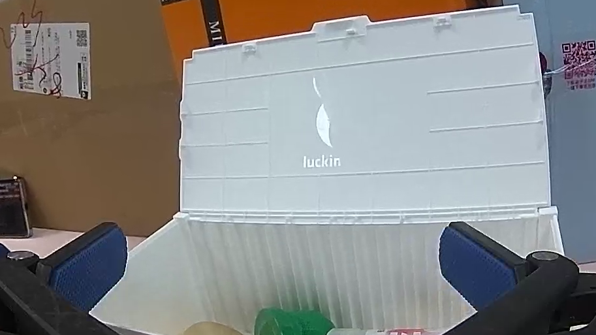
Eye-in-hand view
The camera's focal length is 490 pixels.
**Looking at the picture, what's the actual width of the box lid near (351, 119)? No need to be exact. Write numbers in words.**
eleven centimetres

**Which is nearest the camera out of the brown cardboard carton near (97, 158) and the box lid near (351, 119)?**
the box lid

